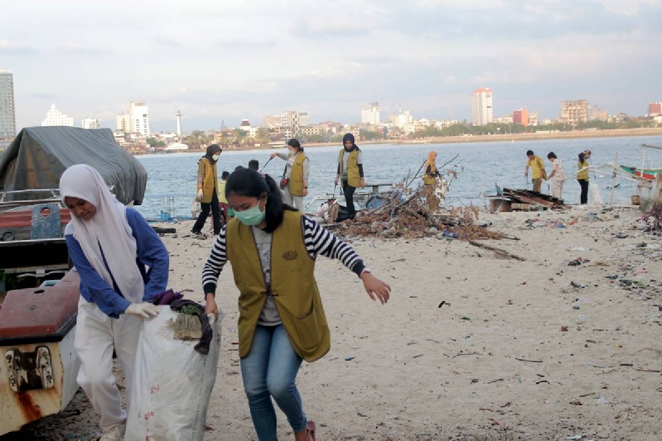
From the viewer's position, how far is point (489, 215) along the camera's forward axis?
1798 centimetres

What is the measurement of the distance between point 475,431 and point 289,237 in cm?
191

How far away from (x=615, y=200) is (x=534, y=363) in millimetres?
25176

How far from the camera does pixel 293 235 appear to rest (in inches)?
145

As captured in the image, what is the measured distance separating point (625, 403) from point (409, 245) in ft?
25.4

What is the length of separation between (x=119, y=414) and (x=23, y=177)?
7.47 m

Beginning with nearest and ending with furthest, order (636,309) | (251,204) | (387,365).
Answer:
(251,204) < (387,365) < (636,309)

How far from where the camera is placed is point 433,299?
8641mm

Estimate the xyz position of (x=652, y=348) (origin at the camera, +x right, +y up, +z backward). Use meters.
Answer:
(2.72, -1.08, -6.22)

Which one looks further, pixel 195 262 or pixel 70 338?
pixel 195 262

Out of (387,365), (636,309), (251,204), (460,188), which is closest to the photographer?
(251,204)

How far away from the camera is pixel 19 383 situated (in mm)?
3865

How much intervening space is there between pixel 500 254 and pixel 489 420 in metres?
6.86

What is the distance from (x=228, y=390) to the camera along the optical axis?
565 centimetres

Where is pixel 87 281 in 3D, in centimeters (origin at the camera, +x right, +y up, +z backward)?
(-127, -32, -383)

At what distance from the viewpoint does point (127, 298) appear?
4.00 meters

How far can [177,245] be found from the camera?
45.0 feet

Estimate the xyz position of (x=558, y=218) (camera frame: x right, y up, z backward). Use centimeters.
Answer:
(503, 4, -1627)

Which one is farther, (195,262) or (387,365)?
(195,262)

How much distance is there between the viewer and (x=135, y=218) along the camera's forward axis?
4.05 metres

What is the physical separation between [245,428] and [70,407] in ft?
4.36

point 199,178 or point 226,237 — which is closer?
point 226,237

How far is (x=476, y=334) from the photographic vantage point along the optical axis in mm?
7078
